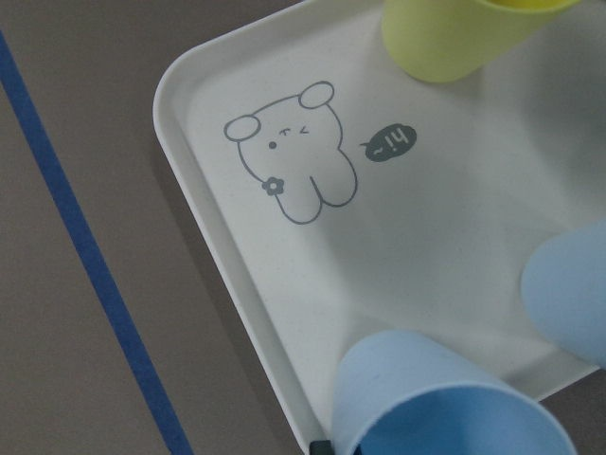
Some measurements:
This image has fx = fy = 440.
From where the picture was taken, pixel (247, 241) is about 22cm away.
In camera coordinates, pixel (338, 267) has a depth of 22cm.
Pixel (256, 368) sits 21cm from the camera.
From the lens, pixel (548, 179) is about 23cm away.
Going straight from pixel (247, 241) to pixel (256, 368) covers 6cm.
